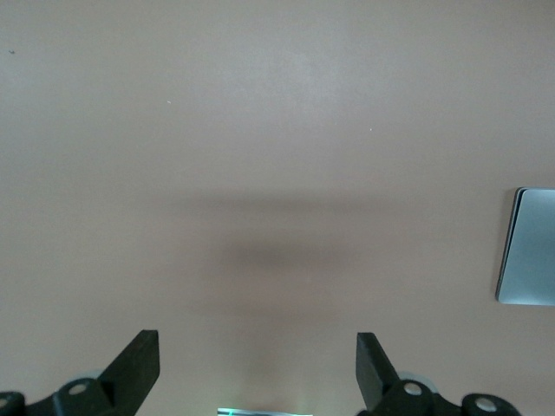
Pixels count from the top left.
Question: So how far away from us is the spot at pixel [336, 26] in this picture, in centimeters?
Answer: 50.6 cm

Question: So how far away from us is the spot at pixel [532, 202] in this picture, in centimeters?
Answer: 55.3 cm

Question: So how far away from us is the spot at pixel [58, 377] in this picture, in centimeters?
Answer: 67.6 cm

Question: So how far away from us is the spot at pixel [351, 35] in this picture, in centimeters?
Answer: 50.8 cm

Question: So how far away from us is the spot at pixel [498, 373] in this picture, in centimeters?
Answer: 63.4 cm

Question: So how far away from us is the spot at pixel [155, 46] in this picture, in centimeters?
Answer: 52.2 cm

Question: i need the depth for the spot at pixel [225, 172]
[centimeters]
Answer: 56.5 cm

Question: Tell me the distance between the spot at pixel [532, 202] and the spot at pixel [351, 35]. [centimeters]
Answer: 40.3 cm

